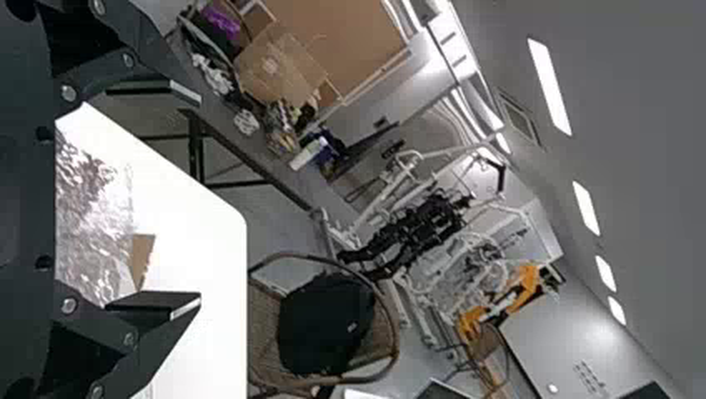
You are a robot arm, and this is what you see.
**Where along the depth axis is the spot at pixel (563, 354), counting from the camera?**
Approx. 8.11 metres.

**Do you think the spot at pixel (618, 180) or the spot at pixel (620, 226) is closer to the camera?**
The spot at pixel (618, 180).

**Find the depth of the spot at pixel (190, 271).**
Approx. 0.63 metres.

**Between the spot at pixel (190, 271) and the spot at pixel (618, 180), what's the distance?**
Approx. 4.45 metres.

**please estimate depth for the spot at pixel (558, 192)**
Approx. 5.95 metres.

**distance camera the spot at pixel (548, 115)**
Approx. 4.35 metres.

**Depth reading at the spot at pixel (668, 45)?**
Approx. 2.12 metres.

